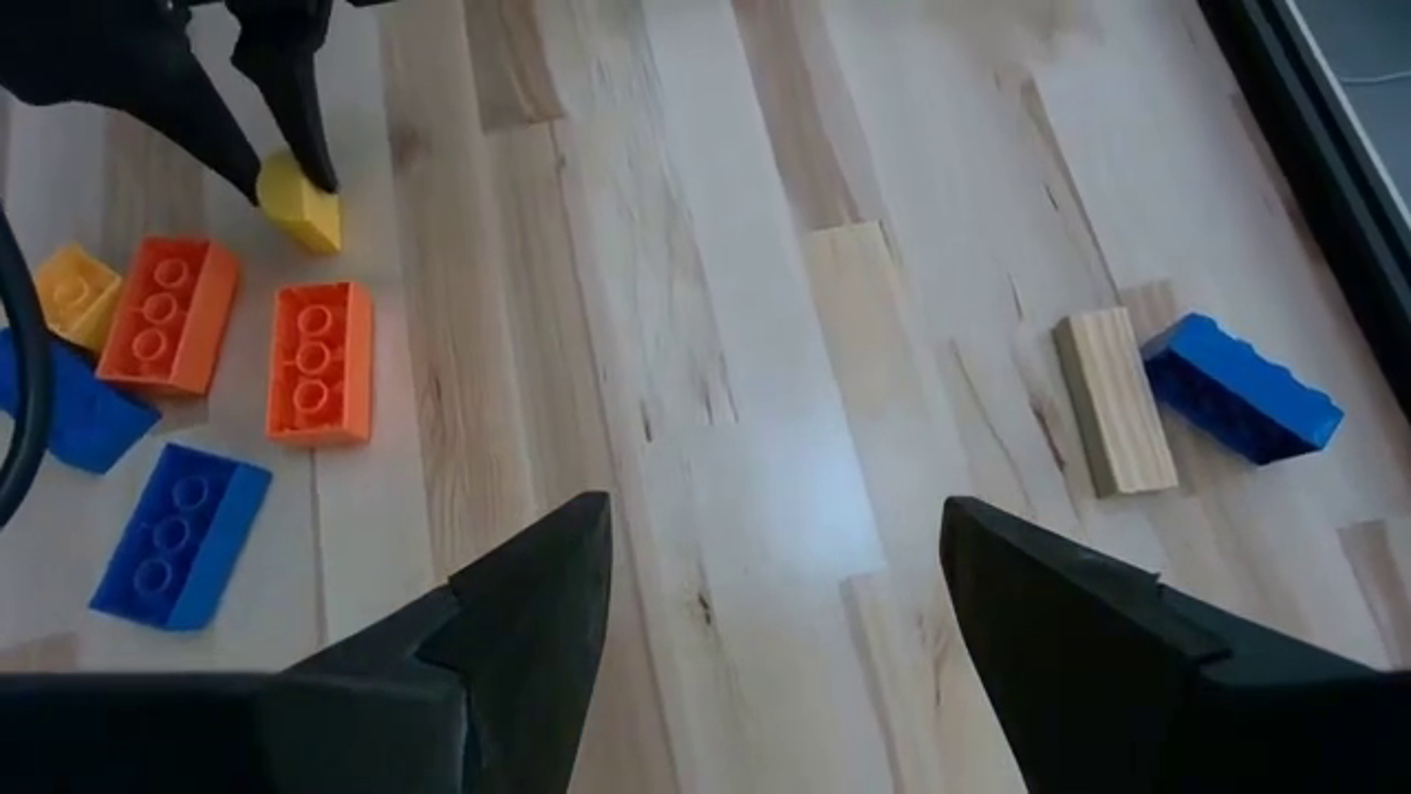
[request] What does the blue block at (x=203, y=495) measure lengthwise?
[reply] 0.063 m.
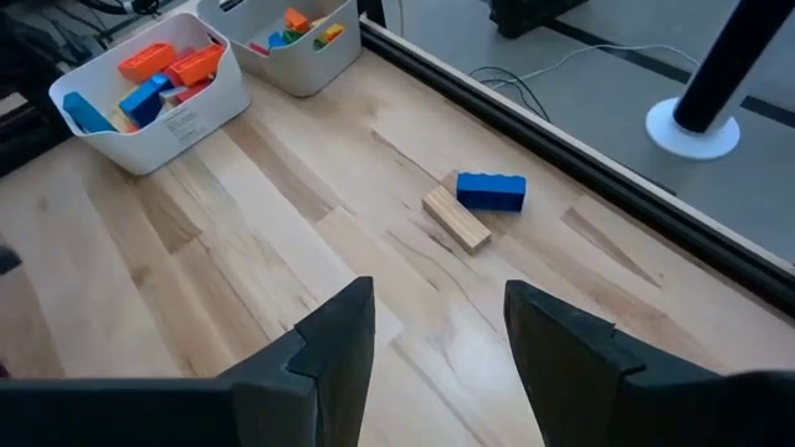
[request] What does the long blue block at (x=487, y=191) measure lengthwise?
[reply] 0.063 m.
